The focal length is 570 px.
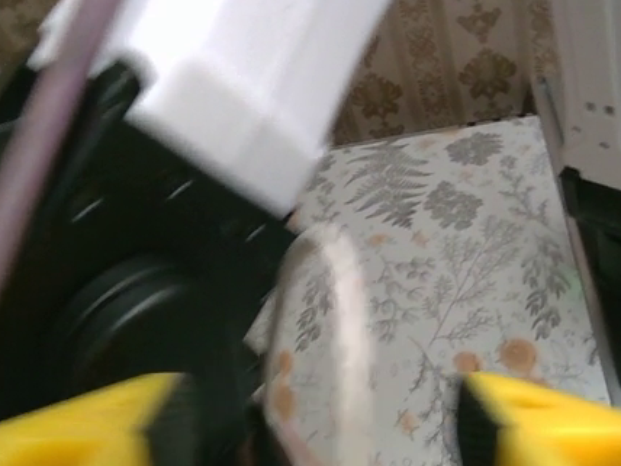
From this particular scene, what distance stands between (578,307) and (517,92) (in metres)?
0.34

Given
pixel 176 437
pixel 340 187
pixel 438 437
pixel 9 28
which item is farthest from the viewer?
pixel 9 28

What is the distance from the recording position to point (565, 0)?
0.26 meters

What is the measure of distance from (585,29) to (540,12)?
0.40m

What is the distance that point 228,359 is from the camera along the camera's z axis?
11.6cm

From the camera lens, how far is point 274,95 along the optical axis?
0.12 metres

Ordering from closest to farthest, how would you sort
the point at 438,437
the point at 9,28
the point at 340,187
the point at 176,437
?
1. the point at 176,437
2. the point at 438,437
3. the point at 340,187
4. the point at 9,28

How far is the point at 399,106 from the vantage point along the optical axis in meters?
0.73

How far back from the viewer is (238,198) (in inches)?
4.62

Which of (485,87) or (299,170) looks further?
(485,87)

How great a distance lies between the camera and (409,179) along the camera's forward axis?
2.052 feet

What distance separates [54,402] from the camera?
0.10 m

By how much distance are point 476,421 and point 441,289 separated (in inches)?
16.98

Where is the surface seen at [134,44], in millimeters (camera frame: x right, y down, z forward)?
(-33, -35, 103)

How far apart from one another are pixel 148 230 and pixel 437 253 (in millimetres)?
460

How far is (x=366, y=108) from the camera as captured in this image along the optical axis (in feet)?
2.44

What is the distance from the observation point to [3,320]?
0.10 m

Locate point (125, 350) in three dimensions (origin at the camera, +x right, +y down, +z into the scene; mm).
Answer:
(-32, 20, 99)

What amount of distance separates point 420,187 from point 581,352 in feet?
0.80

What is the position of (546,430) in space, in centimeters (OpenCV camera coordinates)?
(2.9, 2.5, 7.2)

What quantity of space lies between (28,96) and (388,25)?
0.59 metres

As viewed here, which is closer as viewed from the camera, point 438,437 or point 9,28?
point 438,437

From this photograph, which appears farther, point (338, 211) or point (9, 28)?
point (9, 28)
